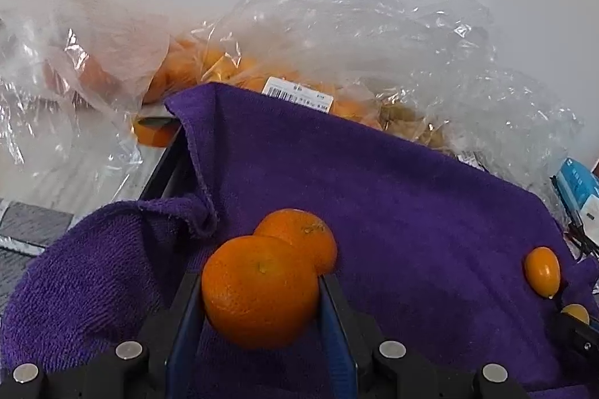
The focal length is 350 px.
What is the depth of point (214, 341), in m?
0.132
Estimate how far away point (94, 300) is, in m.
0.100
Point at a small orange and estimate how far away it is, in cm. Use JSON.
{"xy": [298, 229], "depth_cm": 15.8}
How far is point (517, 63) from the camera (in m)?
0.345
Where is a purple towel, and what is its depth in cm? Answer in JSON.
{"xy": [435, 236], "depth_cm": 23.3}
